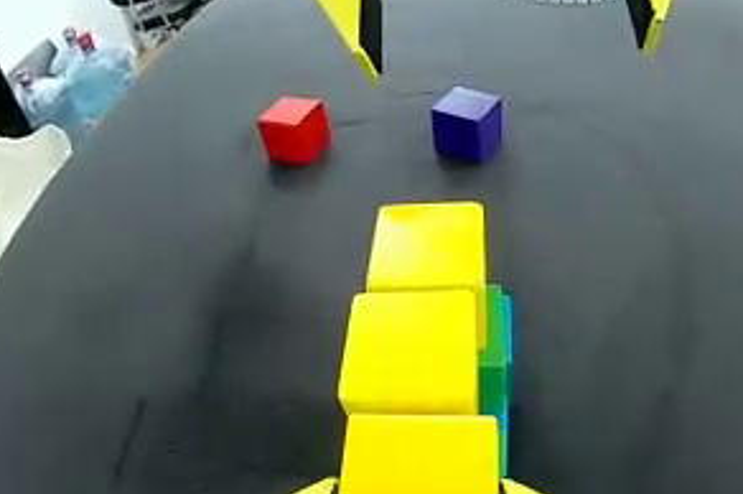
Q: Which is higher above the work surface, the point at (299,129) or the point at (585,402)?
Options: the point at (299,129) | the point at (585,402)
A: the point at (299,129)
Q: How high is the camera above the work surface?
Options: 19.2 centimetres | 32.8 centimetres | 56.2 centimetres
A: 19.2 centimetres
